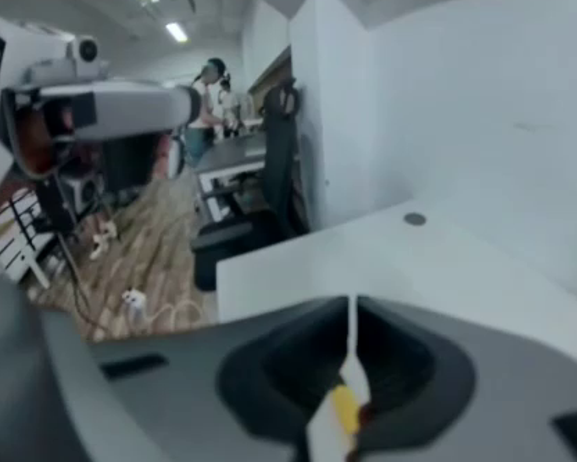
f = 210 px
Seen from the camera, the point at (311, 181) lies at a depth of 103 cm.
The estimated depth of the point at (475, 38) from the camera is 20 cm.
The distance from the camera to the point at (303, 280) is 44 cm.
The distance from the point at (303, 280) to the point at (475, 38) is 65 cm.
